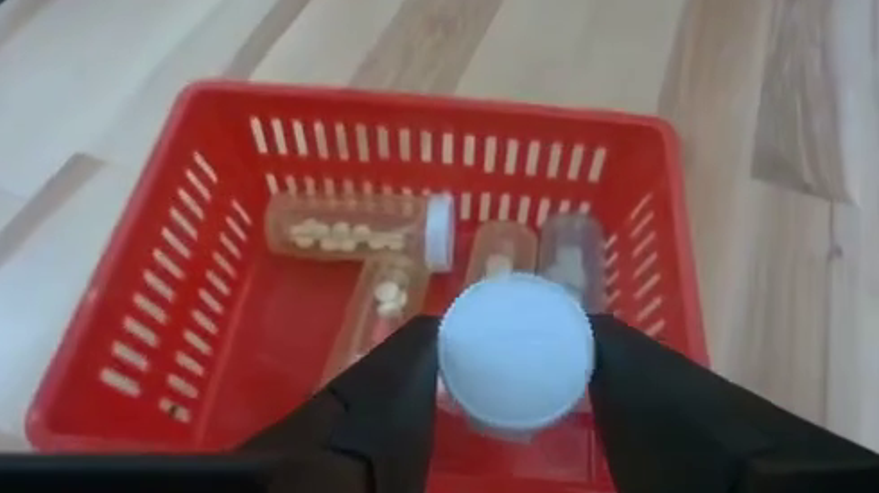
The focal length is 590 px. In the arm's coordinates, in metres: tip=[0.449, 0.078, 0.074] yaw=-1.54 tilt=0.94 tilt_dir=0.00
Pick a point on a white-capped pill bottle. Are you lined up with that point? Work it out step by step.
White-capped pill bottle: pixel (513, 352)
Where the gripper would land if lowered vertically: (513, 336)
Gap right in the image ≈ -0.002 m
Gap up in the image ≈ -0.008 m
Image right, in the arm's axes = (cos(yaw), sin(yaw)) = (cos(-1.54), sin(-1.54)) = (0.031, -1.000)
Image up, in the arm's axes = (-sin(yaw), cos(yaw)) = (1.000, 0.031)
Move = gap right × image right + gap up × image up = -0.002 × (0.031, -1.000) + (-0.008) × (1.000, 0.031) = (-0.008, 0.002) m
Goal = tip + move = (0.449, 0.078) + (-0.008, 0.002) = (0.441, 0.080) m
Distance to move = √((-0.008)² + 0.002²) = 0.008 m
Lined up (within 0.02 m)? 0.008 < 0.02, so yes
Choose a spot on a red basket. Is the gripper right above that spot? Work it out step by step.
Red basket: pixel (169, 298)
Where the gripper would land if lowered vertically: (513, 336)
Gap right in the image ≈ -0.094 m
Gap up in the image ≈ 0.035 m
Image right, in the arm's axes = (cos(yaw), sin(yaw)) = (cos(-1.54), sin(-1.54)) = (0.031, -1.000)
Image up, in the arm's axes = (-sin(yaw), cos(yaw)) = (1.000, 0.031)
Move = gap right × image right + gap up × image up = -0.094 × (0.031, -1.000) + 0.035 × (1.000, 0.031) = (0.032, 0.095) m
Goal = tip + move = (0.449, 0.078) + (0.032, 0.095) = (0.481, 0.173) m
Distance to move = √(0.032² + 0.095²) = 0.100 m
Lined up (within 0.02 m)? 0.100 ≥ 0.02, so no
